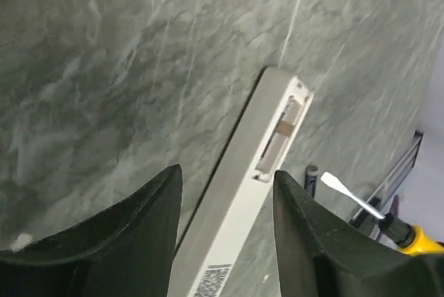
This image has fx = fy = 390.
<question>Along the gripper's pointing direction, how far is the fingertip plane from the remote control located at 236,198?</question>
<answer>24 mm along the approach axis.</answer>
